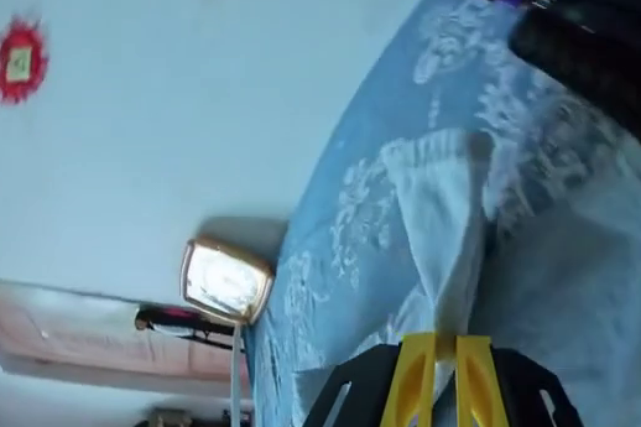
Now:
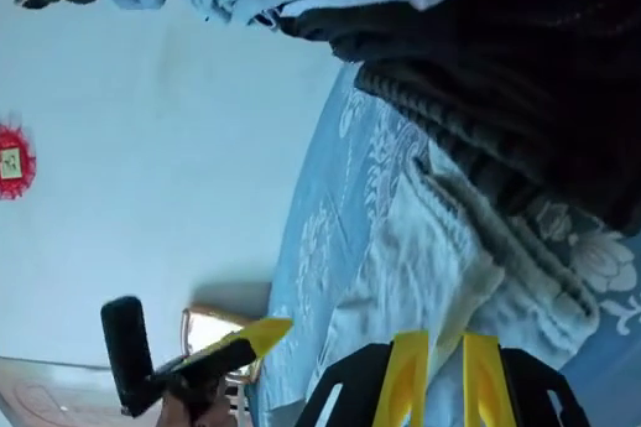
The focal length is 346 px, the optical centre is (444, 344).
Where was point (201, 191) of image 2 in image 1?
[228, 113]
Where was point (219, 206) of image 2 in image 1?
[246, 132]
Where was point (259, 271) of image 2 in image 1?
[277, 209]
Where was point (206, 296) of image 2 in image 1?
[214, 229]
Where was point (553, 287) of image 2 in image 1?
out of view
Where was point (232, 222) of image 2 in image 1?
[257, 152]
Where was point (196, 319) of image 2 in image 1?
[200, 252]
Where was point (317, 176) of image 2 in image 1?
[373, 117]
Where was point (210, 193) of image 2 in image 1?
[239, 118]
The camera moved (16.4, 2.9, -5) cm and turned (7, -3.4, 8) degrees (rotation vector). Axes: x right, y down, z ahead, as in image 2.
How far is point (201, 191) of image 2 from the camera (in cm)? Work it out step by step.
In image 1: (228, 113)
Lens distortion: too large to triangulate
Estimated depth ≈ 103.9 cm
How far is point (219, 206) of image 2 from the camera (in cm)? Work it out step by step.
In image 1: (246, 132)
Lens distortion: too large to triangulate
Estimated depth ≈ 111.1 cm
